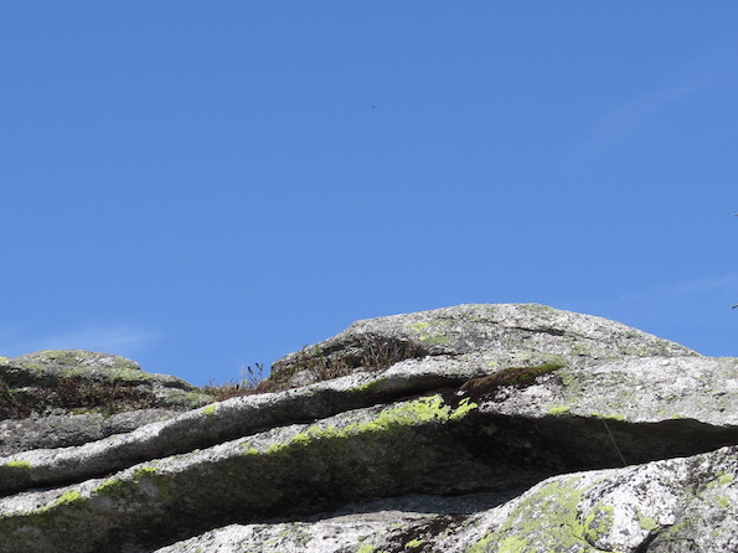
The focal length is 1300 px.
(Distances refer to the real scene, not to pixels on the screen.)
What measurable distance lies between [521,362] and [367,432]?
6.40 ft

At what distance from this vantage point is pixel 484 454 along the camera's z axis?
14.8 metres

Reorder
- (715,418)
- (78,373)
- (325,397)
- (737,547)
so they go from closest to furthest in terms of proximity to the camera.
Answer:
(737,547) < (715,418) < (325,397) < (78,373)

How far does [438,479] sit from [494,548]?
3.08 m

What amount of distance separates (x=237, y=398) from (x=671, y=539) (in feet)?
21.8

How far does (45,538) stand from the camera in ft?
56.3

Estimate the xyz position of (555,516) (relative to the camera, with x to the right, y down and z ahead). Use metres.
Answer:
(1.74, 2.25, 11.99)

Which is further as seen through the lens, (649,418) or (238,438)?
(238,438)

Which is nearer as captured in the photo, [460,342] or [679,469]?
[679,469]

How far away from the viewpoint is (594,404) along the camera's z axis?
13.9 m

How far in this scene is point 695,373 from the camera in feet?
45.6

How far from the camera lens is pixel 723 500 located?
11.4 metres

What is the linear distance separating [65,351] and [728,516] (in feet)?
41.9

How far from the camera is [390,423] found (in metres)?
14.8

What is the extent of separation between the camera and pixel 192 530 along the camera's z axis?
54.5 ft

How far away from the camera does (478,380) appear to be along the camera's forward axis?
14.7 m

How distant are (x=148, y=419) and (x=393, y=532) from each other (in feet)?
19.8

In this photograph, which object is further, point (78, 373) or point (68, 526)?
point (78, 373)

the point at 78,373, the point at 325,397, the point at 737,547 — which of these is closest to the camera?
the point at 737,547

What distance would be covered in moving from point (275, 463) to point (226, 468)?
65 centimetres

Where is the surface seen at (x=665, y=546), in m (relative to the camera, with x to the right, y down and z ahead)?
(2.64, 2.41, 11.37)

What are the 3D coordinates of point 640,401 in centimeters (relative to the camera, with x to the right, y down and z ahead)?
(291, 134, 1370)

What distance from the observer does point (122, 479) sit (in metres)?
16.4
